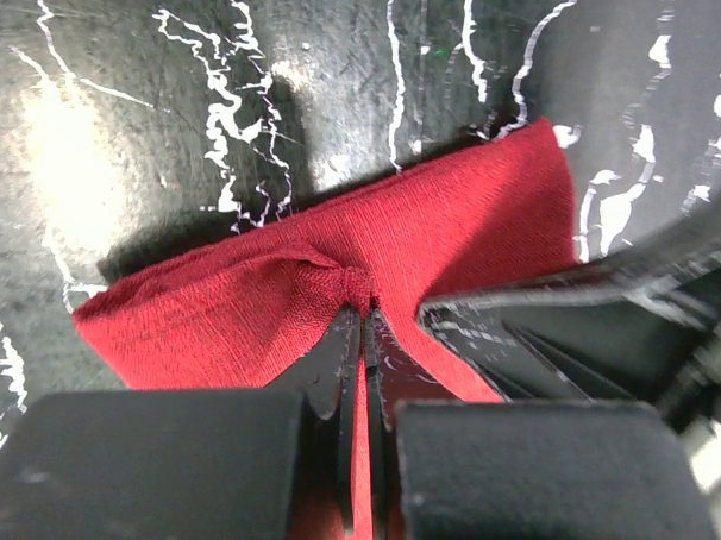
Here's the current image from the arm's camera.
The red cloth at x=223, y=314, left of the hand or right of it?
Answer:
left
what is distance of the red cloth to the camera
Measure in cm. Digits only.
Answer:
13.5
